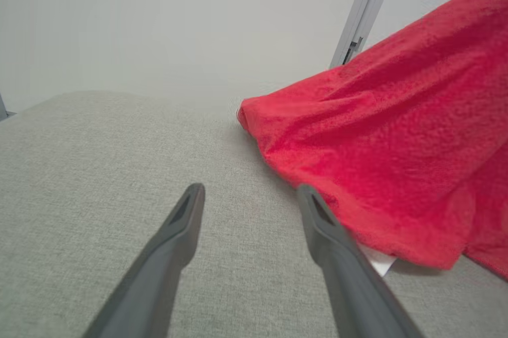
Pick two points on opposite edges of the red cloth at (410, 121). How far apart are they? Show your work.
Physical size ≈ 20.9 cm
Edge pixels: (410, 25), (410, 260)
Apparent size = 260 - 25 = 235 px
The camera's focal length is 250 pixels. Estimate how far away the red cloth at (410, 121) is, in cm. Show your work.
Distance = focal length · physical size / apparent size = 250 · 20.9 / 235 = 22.2 cm
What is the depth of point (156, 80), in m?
0.699
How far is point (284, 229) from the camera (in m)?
0.220
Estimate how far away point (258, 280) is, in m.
0.178
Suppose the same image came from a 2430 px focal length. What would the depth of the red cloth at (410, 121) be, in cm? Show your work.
Distance = focal length · physical size / apparent size = 2430 · 20.9 / 235 = 216.1 cm
